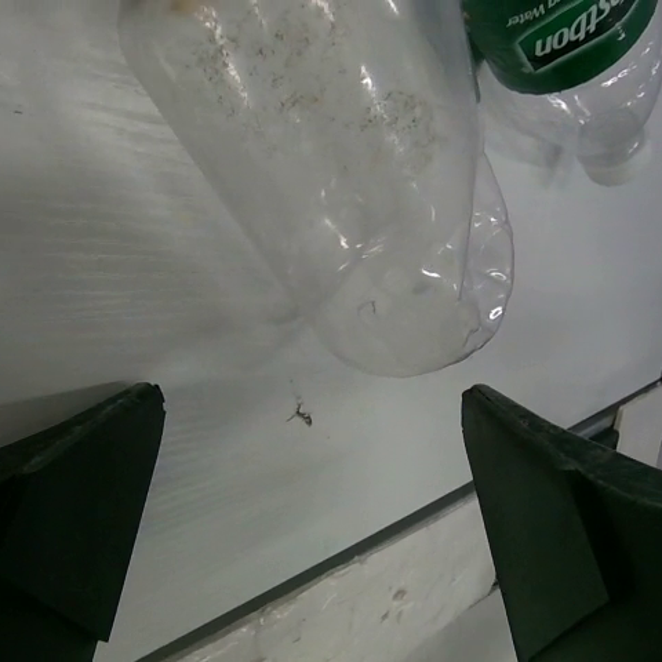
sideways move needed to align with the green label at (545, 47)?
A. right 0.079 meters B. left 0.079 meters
A
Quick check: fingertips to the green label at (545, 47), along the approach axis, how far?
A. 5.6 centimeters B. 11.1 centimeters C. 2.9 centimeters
B
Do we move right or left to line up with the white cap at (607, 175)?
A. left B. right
B
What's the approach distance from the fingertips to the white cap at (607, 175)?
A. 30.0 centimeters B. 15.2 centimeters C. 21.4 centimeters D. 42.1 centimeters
B
